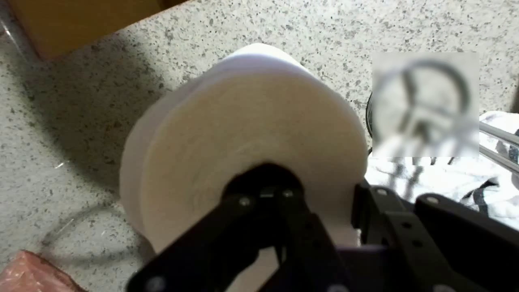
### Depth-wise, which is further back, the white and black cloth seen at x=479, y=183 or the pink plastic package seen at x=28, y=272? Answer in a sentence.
As for the white and black cloth seen at x=479, y=183 and the pink plastic package seen at x=28, y=272, the farther away is the pink plastic package.

